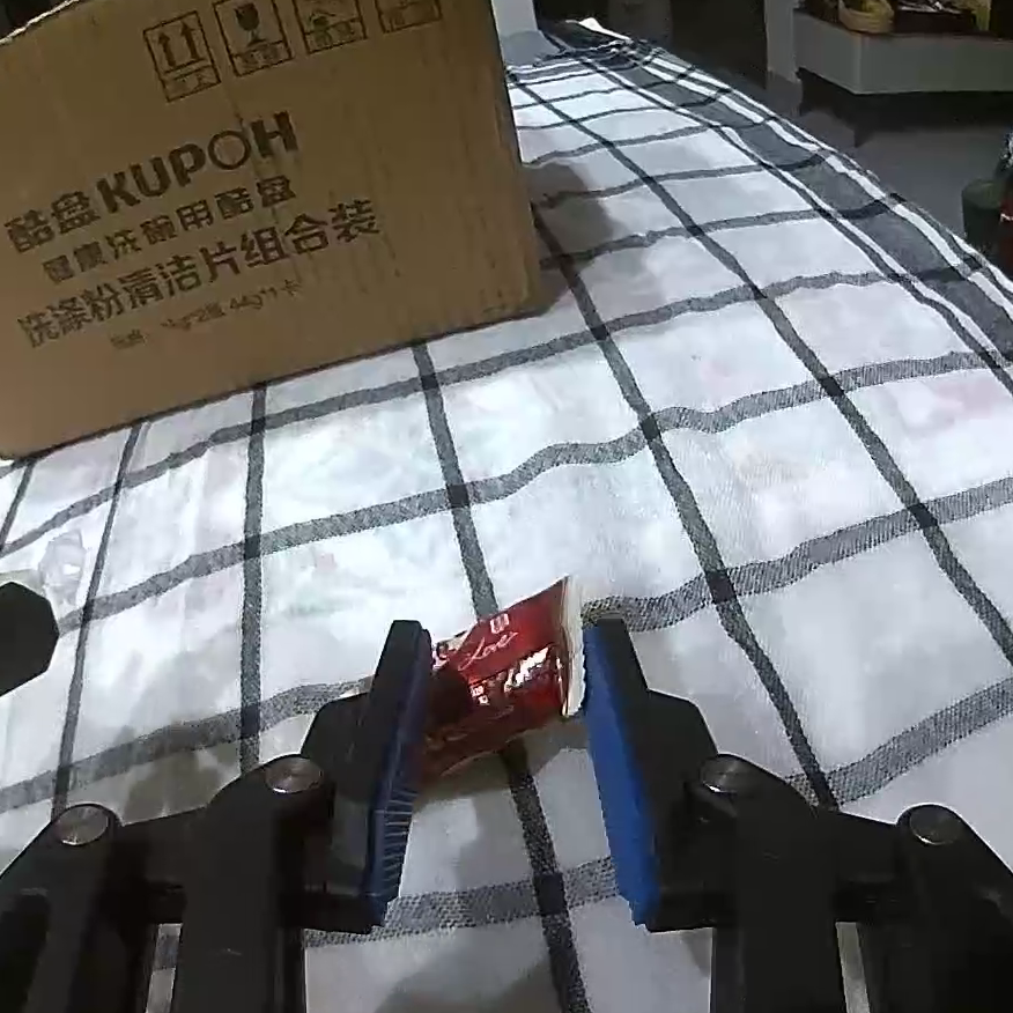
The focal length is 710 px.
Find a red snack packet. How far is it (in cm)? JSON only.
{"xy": [504, 677], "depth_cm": 11.4}
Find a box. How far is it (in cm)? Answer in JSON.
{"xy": [248, 161], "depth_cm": 18.8}
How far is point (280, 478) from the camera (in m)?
0.213
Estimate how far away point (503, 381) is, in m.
0.227
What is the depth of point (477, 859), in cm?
12.5
